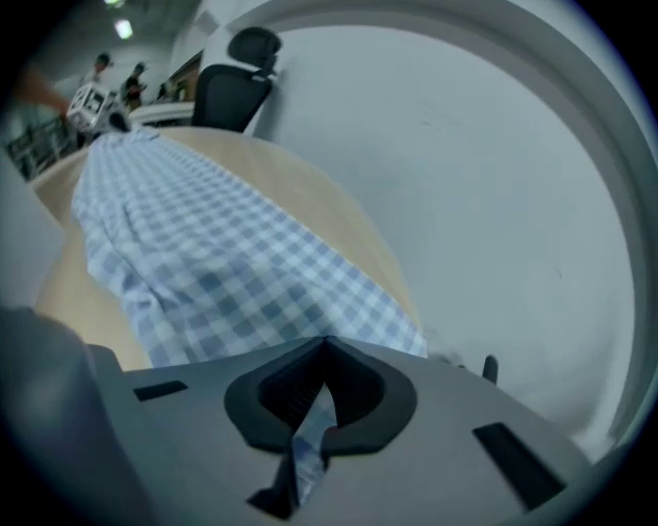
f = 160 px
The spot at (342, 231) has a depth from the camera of 21.0 centimeters.
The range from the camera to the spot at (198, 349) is 7.3 centimeters.
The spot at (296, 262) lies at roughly 14.4 centimeters from the camera.
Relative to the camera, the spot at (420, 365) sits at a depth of 6.4 centimeters.
